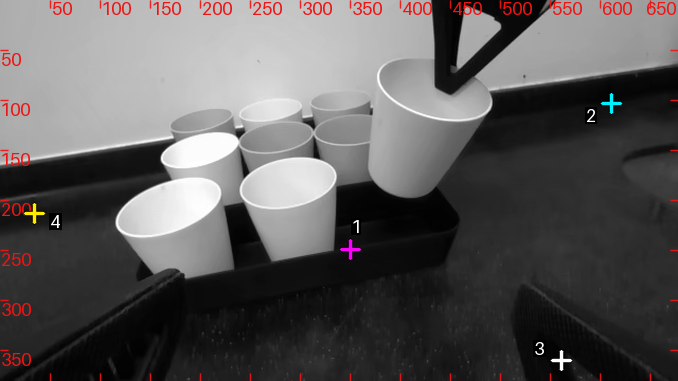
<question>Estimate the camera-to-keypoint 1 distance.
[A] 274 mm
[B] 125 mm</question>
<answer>A</answer>
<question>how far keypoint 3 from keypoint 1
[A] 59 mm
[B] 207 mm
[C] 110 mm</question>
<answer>B</answer>
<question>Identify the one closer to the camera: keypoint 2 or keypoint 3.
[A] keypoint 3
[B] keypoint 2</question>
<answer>A</answer>
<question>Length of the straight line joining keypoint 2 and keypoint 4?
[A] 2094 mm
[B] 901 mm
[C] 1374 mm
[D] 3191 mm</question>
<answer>B</answer>
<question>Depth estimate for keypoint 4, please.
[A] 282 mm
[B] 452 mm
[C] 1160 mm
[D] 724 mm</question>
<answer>B</answer>
